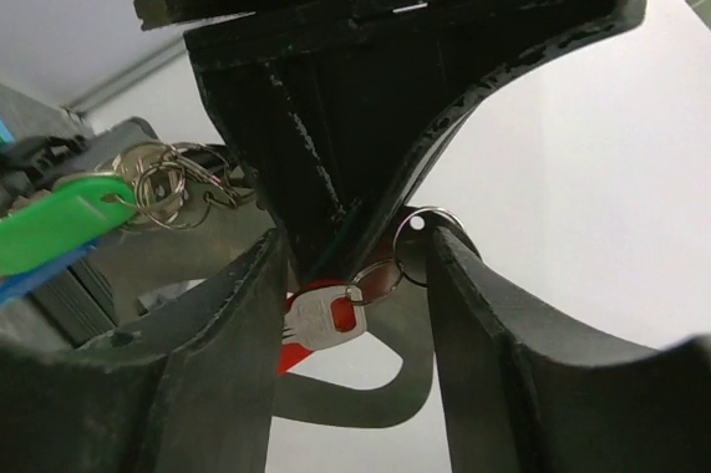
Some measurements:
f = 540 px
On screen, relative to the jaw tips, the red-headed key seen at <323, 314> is lower.
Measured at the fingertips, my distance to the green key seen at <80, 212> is 80 mm.
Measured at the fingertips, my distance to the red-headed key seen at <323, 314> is 27 mm.
